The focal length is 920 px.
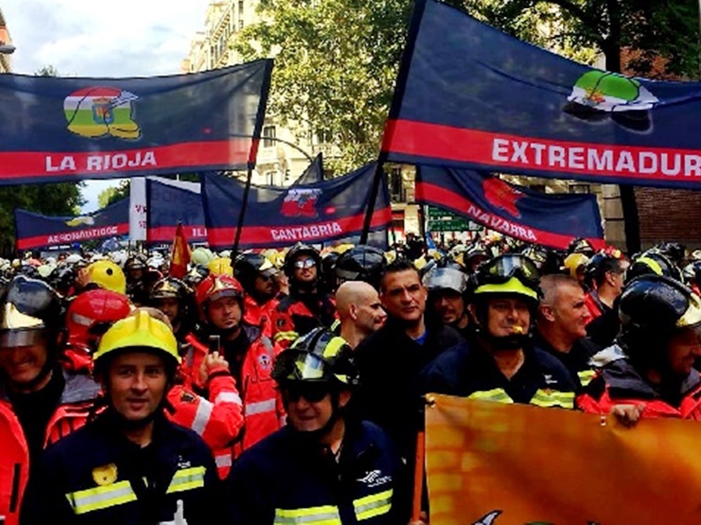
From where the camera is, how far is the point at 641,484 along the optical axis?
318cm

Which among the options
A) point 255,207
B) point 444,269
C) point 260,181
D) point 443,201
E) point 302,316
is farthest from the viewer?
point 260,181

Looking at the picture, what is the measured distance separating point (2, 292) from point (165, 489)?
61.1 inches

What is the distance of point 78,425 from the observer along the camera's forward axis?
11.7 ft

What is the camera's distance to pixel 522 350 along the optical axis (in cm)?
388

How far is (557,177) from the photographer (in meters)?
6.73

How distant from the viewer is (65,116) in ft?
26.2

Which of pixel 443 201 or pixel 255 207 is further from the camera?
pixel 255 207

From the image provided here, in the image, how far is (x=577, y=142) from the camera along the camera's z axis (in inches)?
269

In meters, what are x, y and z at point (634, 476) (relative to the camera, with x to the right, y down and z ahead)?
(0.99, 0.74, 3.17)

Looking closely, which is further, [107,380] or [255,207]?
[255,207]

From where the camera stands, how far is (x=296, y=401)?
317 cm

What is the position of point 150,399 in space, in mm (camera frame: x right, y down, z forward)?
(-667, 457, 3076)

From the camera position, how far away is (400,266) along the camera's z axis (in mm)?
5073

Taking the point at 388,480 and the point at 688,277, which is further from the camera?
the point at 688,277

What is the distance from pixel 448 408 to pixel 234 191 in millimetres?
8770

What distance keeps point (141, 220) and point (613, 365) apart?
14.2 m

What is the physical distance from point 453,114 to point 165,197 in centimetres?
965

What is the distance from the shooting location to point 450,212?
9.78m

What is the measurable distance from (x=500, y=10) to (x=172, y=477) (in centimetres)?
1623

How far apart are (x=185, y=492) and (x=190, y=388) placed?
158cm

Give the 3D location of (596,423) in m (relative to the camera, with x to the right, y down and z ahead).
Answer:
(0.86, 0.56, 3.20)

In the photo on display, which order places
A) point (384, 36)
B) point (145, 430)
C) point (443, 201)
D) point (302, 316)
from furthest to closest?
point (384, 36) → point (443, 201) → point (302, 316) → point (145, 430)
